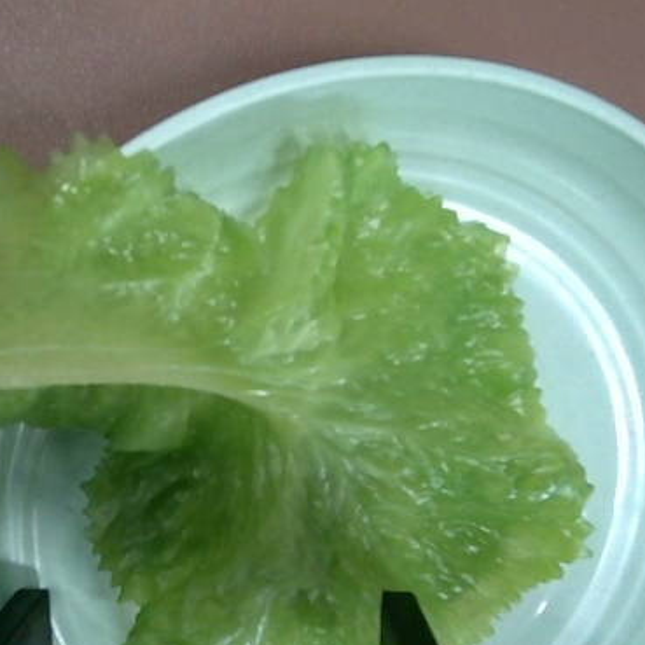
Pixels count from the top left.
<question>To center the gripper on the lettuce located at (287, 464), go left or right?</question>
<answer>right</answer>
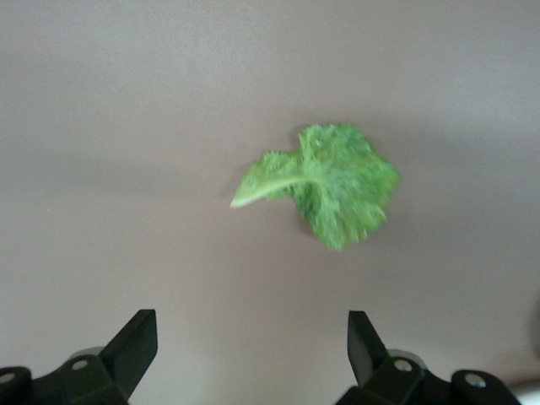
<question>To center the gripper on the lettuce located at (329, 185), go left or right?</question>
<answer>right</answer>
